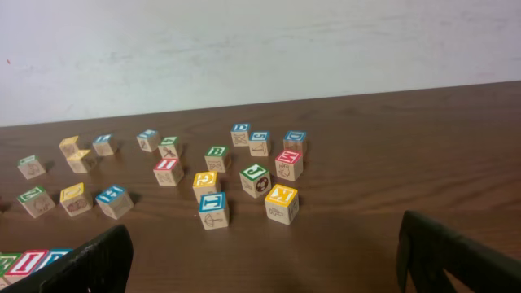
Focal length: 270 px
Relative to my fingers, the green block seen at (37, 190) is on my left.
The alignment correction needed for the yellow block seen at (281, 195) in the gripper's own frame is 2.6 centimeters to the right and 10.9 centimeters down.
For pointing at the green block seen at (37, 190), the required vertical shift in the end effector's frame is down.
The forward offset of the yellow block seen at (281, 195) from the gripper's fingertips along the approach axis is 18.3 centimeters.
